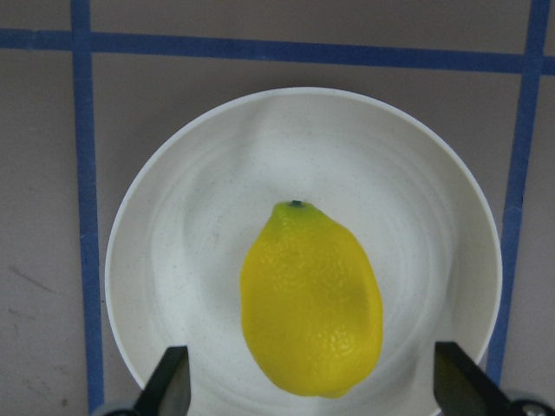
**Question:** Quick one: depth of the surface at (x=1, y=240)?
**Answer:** 22.4 centimetres

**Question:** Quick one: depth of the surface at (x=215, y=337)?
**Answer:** 22.9 centimetres

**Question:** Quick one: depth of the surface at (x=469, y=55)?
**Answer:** 20.7 centimetres

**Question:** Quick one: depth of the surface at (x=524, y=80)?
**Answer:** 20.9 centimetres

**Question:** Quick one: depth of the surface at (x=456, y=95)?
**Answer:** 21.1 centimetres

